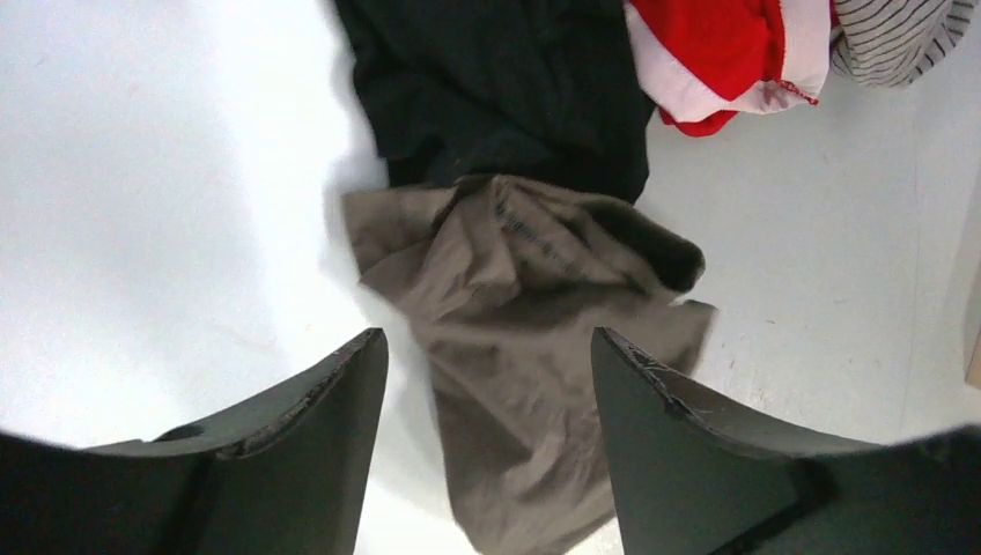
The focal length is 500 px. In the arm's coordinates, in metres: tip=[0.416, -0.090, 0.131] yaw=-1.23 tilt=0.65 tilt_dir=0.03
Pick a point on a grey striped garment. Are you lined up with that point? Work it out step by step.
Grey striped garment: pixel (900, 34)
Going straight down, the gripper lands at: (449, 273)
Error right in the picture ≈ 0.205 m
Error up in the picture ≈ 0.106 m
Picture right, in the arm's axes = (cos(yaw), sin(yaw)) = (cos(-1.23), sin(-1.23)) = (0.334, -0.942)
Picture up, in the arm's axes = (-sin(yaw), cos(yaw)) = (0.942, 0.334)
Move = error right · picture right + error up · picture up = 0.205 · (0.334, -0.942) + 0.106 · (0.942, 0.334) = (0.168, -0.158) m
Target = tip + move = (0.416, -0.090) + (0.168, -0.158) = (0.584, -0.248) m
Length of the move = √(0.168² + (-0.158)²) = 0.231 m
Lined up (within 0.02 m)? 0.231 ≥ 0.02, so no
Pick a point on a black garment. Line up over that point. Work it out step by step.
Black garment: pixel (499, 91)
Going straight down, the gripper lands at: (449, 273)
Error right in the picture ≈ 0.024 m
Error up in the picture ≈ 0.080 m
Picture right, in the arm's axes = (cos(yaw), sin(yaw)) = (cos(-1.23), sin(-1.23)) = (0.334, -0.942)
Picture up, in the arm's axes = (-sin(yaw), cos(yaw)) = (0.942, 0.334)
Move = error right · picture right + error up · picture up = 0.024 · (0.334, -0.942) + 0.080 · (0.942, 0.334) = (0.083, 0.004) m
Target = tip + move = (0.416, -0.090) + (0.083, 0.004) = (0.499, -0.086) m
Length of the move = √(0.083² + 0.004²) = 0.083 m
Already lined up (within 0.02 m)? 0.083 ≥ 0.02, so no
